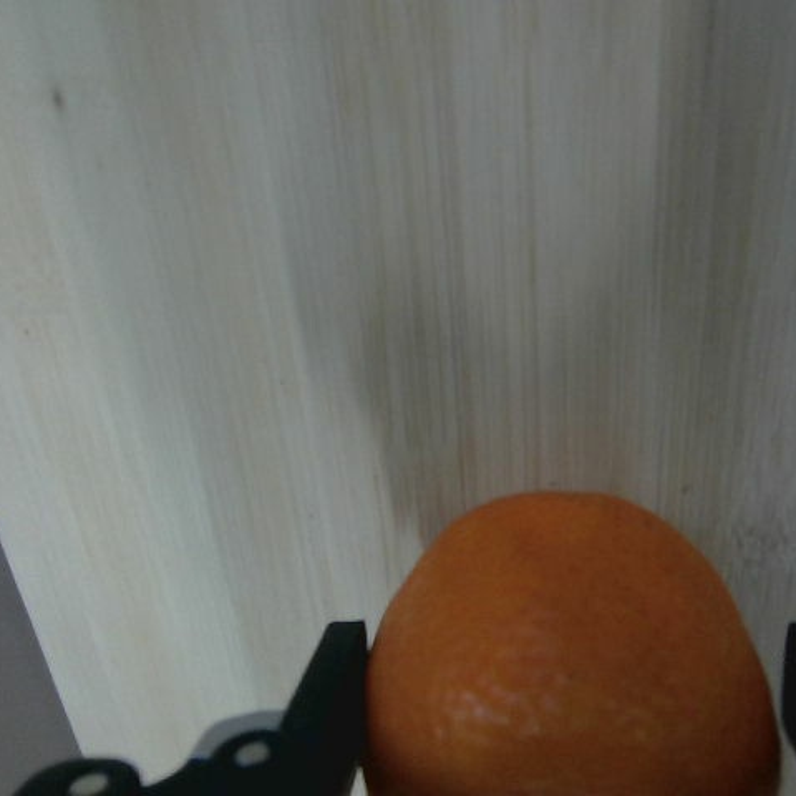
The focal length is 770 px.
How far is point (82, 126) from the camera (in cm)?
13.1
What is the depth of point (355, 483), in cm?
15.9
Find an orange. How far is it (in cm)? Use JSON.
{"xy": [564, 650], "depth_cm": 10.9}
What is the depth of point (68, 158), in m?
0.133
